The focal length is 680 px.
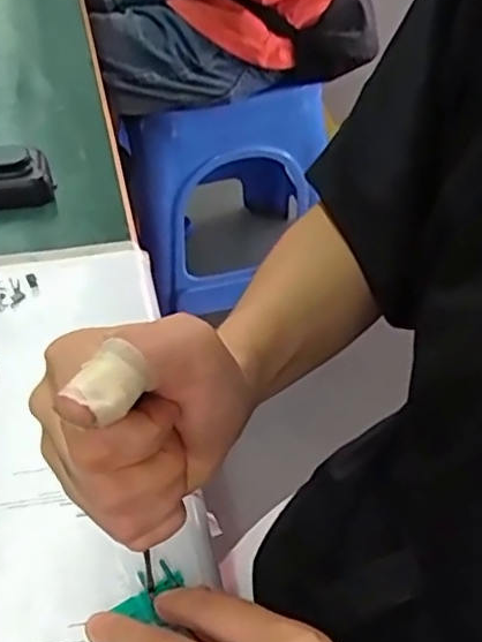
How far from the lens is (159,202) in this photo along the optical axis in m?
1.145

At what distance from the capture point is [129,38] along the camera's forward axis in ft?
3.301

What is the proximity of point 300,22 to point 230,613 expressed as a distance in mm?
958

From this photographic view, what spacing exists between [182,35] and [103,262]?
0.694 metres

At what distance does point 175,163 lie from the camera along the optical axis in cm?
111.3

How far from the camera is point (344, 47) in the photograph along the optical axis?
3.524ft

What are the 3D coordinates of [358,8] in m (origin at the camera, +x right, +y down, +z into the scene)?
(0.157, -0.439, 1.094)

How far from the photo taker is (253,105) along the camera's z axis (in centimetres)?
110.4

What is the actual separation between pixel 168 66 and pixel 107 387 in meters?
0.906

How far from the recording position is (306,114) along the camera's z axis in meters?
1.174

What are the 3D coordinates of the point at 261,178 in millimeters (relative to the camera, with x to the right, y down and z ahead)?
(34, -317, 1658)

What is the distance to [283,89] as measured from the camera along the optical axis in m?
1.111

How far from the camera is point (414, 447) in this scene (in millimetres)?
296

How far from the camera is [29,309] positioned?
0.414m

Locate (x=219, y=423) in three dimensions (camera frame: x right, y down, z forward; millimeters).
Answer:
(-9, 38, 246)
